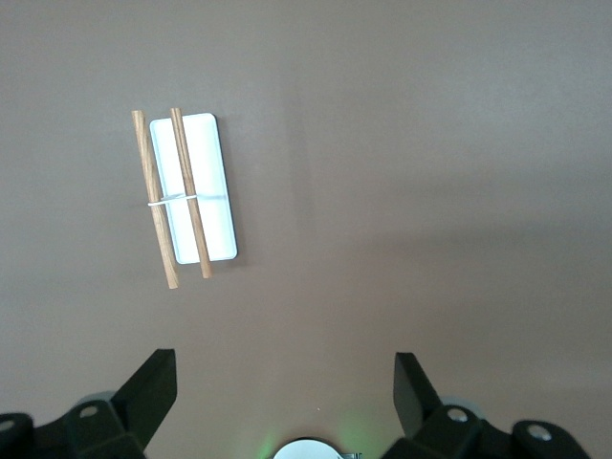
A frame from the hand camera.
Q1. Need the farther of pixel 58,387 and pixel 593,146 from the camera.
A1. Pixel 58,387

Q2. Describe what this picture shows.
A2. A gripper's view of a plain greyish-brown surface, with a small item made of a pale rectangular piece and two wooden sticks at the upper left.

Q3. Can you tell how far the point seen at 186,195 is from the camera?
A3. About 51.7 centimetres

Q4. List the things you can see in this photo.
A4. Two wooden sticks, a pale rectangular piece with a thin white strip across it, black gripper fingers, and a round white object at the bottom edge, all against a plain greyish surface.

Q5. So how far is pixel 253,63 from the point seen at 186,195?
A5. About 23.3 centimetres

Q6. Find the distance between pixel 110,248 and the camera.
A6. About 64.3 centimetres

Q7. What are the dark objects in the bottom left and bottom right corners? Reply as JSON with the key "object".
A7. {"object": "black gripper fingers"}

